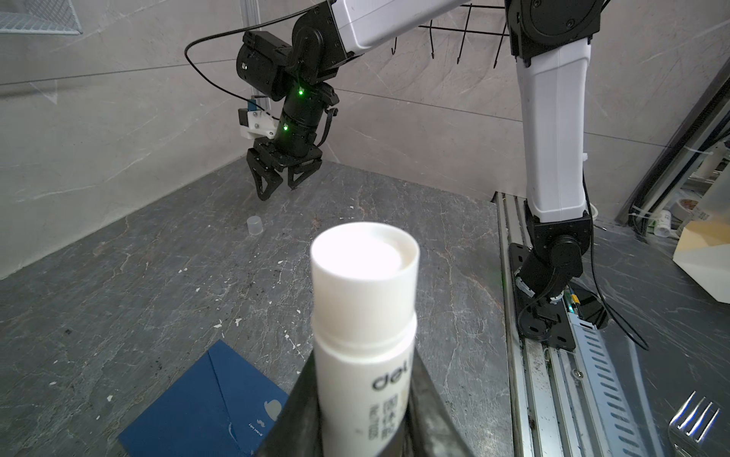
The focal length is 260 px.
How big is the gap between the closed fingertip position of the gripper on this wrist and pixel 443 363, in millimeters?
281

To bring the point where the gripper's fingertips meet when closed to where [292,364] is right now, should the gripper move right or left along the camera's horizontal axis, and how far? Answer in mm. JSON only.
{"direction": "left", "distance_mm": 87}

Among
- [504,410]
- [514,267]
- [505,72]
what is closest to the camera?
[504,410]

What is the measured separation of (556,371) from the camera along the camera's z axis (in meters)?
0.33

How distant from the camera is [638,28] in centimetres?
45.4

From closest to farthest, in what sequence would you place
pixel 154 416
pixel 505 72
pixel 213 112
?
1. pixel 154 416
2. pixel 505 72
3. pixel 213 112

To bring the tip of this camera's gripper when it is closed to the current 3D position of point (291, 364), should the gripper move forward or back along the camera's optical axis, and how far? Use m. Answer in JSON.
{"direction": "forward", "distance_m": 0.216}

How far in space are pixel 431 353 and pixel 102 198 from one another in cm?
64.0

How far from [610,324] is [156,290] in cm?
68.4

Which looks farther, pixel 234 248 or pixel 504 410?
pixel 234 248

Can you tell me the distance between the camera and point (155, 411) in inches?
10.40

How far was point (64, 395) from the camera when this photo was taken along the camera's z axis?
27.0 cm

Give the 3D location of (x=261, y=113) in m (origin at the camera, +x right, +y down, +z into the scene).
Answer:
(-0.177, -0.164, 0.436)

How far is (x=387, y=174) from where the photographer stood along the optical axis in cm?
78.4

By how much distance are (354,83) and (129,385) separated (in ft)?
2.28

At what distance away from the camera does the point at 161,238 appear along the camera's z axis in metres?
0.46

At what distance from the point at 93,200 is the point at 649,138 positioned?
3.607 ft

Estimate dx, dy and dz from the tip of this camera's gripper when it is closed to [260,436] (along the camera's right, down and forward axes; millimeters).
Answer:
(-103, 154, 159)

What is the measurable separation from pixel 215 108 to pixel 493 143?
71.9 centimetres

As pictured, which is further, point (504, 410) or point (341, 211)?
point (341, 211)

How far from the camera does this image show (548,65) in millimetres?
257

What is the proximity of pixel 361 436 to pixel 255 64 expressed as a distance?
0.41 meters

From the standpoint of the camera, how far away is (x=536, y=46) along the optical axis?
0.830 ft

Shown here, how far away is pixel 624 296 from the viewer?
431 millimetres

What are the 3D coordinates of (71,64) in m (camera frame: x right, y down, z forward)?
(-0.474, -0.228, 0.410)

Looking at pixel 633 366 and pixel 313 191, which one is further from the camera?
pixel 313 191

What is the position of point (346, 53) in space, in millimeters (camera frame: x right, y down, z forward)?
(-21, -181, 304)
